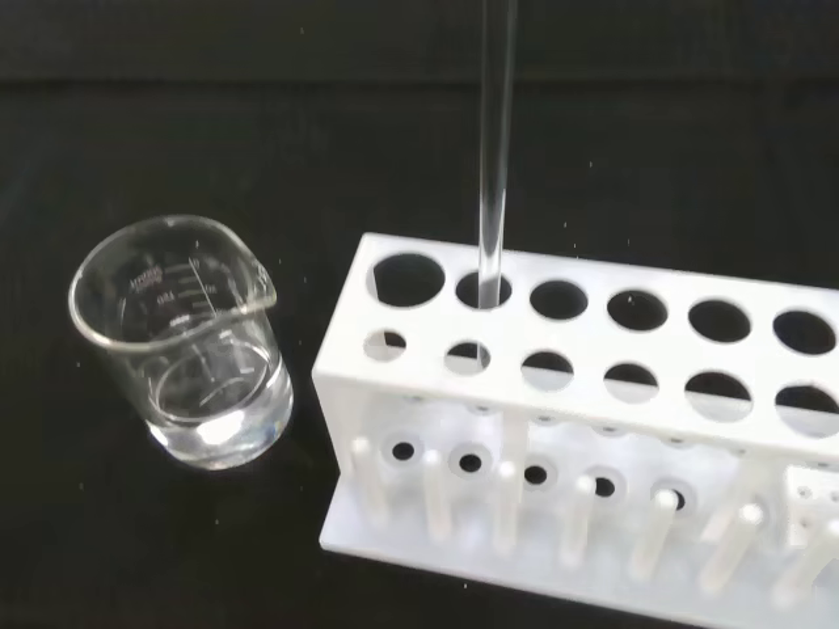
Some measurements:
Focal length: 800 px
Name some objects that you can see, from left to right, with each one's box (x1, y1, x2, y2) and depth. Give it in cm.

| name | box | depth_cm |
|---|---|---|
| glass beaker | [68, 216, 292, 469] | 35.8 |
| white test tube rack | [313, 235, 839, 629] | 35.0 |

